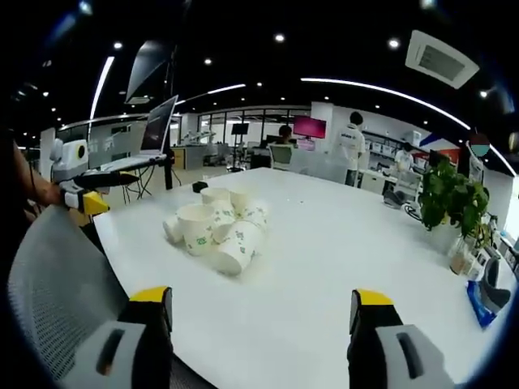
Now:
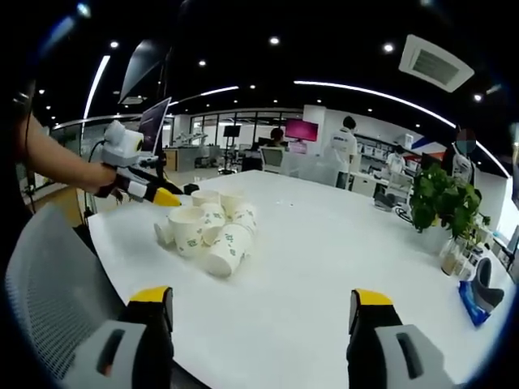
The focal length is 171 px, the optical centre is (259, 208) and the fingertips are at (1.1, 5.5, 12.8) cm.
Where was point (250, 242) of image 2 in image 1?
[260, 240]
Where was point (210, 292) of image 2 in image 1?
[218, 290]
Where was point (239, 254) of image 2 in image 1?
[249, 252]
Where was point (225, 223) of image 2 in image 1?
[235, 220]
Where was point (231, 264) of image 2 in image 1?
[241, 262]
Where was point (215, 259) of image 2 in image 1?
[224, 257]
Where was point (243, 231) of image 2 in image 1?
[254, 228]
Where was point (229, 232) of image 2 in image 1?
[240, 230]
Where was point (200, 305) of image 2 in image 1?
[209, 303]
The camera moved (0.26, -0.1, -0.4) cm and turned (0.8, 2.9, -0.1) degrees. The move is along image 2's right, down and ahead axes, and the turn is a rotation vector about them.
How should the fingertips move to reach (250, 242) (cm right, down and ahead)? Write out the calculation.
Same point in image 1: (260, 240)
Lens distortion: small
With the camera's turn undone = (260, 240) rotated by (-0.8, -2.9, 0.1) degrees = (251, 243)
Shift in x = 251 - 250 = 1 px, too small to triangulate
Depth by eye ≈ 31.6 cm
Right of the camera ≈ -1.7 cm
Down from the camera ≈ 6.5 cm
Offset = (right, down, depth) - fingertips = (-1.7, 6.5, 31.6) - (1.1, 5.5, 12.8) = (-2.8, 1.0, 18.8) cm
Is that point where the fingertips would close? no
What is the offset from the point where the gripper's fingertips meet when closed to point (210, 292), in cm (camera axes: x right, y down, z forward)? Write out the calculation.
Same point in image 1: (218, 290)
Lens distortion: too large to triangulate
Depth by eye ≈ 23.7 cm
Right of the camera ≈ -7.7 cm
Down from the camera ≈ 13.2 cm
Offset = (right, down, depth) - fingertips = (-7.7, 13.2, 23.7) - (1.1, 5.5, 12.8) = (-8.8, 7.7, 10.9) cm
Is that point where the fingertips would close? no
